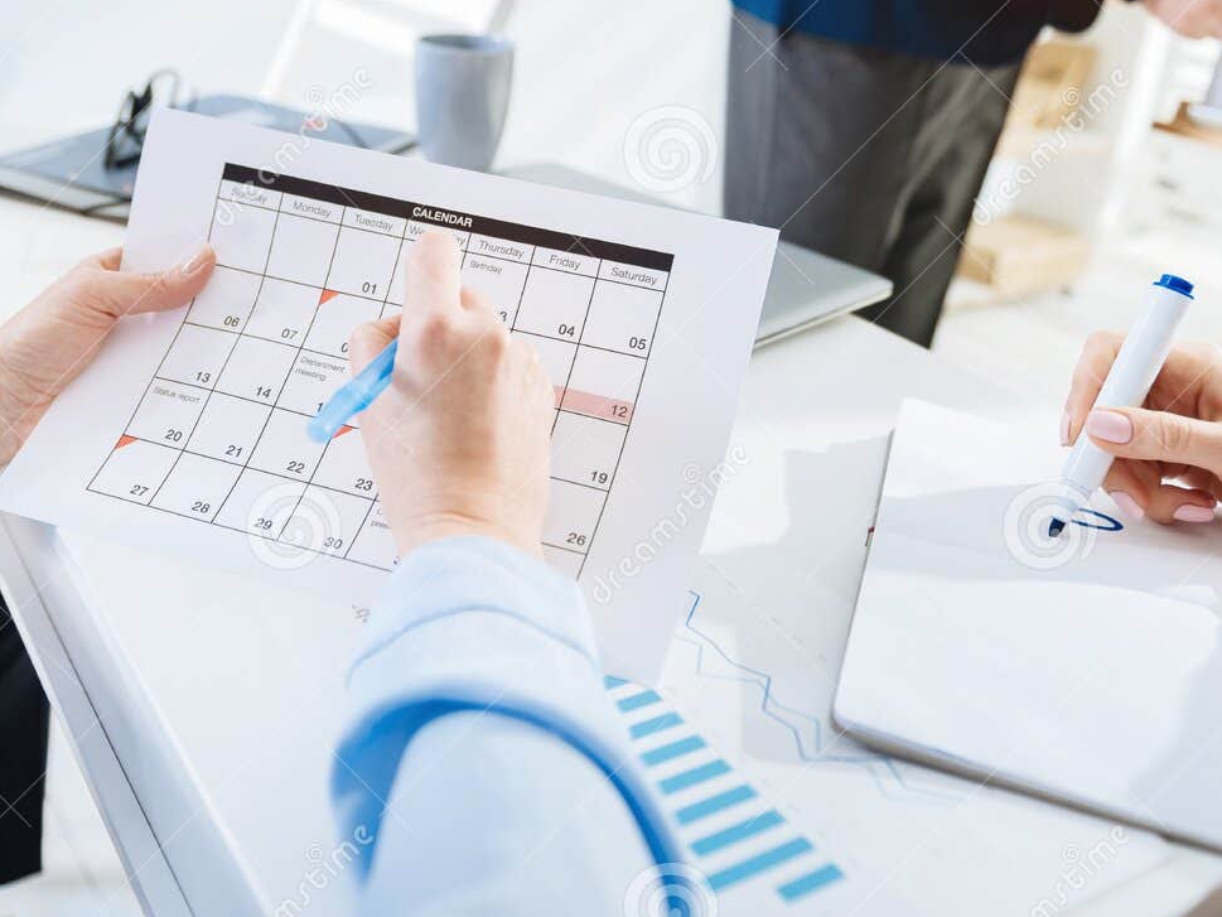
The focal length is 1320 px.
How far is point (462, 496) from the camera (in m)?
0.456
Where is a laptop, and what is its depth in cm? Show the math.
Pixel: (791, 273)
Edges: (503, 172), (883, 300)
Span in pixels = sqrt((883 - 503)^2 + (300 - 172)^2) = 401 px
True span: about 23.6 cm
Depth = focal length * true span / span in pixels = 1320 * 23.6 / 401 = 77.7 cm
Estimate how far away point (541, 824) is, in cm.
37.8
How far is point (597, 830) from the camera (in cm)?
38.1
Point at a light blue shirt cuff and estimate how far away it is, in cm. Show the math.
Pixel: (492, 670)
Edges: (375, 609), (681, 852)
Span in pixels = sqrt((681 - 375)^2 + (852 - 609)^2) = 391 px
True span: about 12.1 cm
Depth = focal length * true span / span in pixels = 1320 * 12.1 / 391 = 40.8 cm
